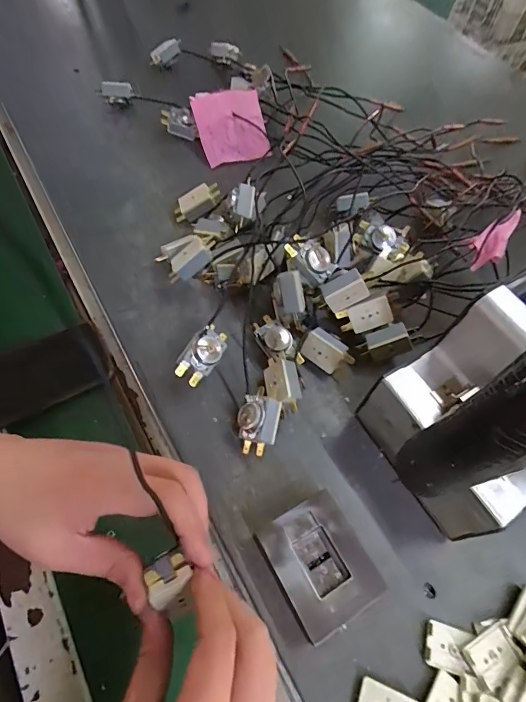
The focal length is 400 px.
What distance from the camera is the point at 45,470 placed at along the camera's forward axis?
8.90 inches

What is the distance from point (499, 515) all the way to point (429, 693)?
130 mm

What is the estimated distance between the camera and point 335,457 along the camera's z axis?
0.35m

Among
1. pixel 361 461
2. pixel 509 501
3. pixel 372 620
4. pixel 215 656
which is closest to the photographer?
pixel 215 656

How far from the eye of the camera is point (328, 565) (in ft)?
0.98

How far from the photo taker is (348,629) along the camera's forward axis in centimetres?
29.3

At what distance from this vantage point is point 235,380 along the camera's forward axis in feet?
1.27

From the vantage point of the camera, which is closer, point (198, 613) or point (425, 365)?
point (198, 613)

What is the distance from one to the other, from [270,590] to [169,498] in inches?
5.81

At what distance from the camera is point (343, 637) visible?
29.0cm

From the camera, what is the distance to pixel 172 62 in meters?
0.67

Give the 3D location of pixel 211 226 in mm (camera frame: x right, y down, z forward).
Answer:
(-56, -135, 439)

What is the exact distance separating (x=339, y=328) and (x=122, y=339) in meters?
0.22

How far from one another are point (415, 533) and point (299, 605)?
116mm

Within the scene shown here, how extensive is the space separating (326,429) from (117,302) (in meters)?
0.25

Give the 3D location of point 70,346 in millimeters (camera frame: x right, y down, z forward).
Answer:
(-195, -5, 407)

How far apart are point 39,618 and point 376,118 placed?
2.206ft

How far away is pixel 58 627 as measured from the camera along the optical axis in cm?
30.6

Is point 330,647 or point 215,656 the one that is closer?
point 215,656

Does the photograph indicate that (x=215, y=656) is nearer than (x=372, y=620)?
Yes

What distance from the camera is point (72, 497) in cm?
21.8

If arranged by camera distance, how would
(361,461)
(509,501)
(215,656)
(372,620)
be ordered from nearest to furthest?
(215,656) → (509,501) → (372,620) → (361,461)

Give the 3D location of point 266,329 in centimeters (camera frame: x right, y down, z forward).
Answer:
(0.3, -2.0, 38.7)
